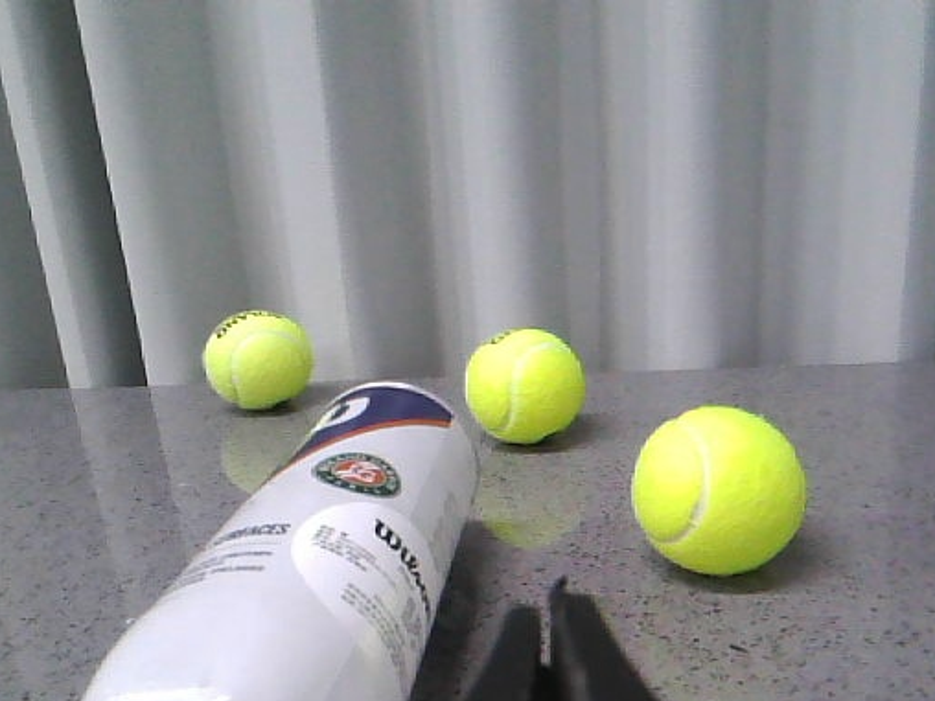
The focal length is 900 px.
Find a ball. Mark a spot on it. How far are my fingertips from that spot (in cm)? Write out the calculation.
Where the fingertips would meet: pixel (558, 668), depth ≈ 11.7 cm
Ball: pixel (720, 490), depth ≈ 32.9 cm
Ahead = object depth - fingertip depth = 32.9 - 11.7 = 21.2 cm
Right of the fingertips ≈ 6.4 cm
Down from the fingertips ≈ -0.7 cm
Distance = √(ahead² + right² + down²) = √(21.2² + 6.4² + (-0.7)²) = 22.2 cm
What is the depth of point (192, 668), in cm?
19.7
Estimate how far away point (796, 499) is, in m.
0.341
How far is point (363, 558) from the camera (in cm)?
25.1
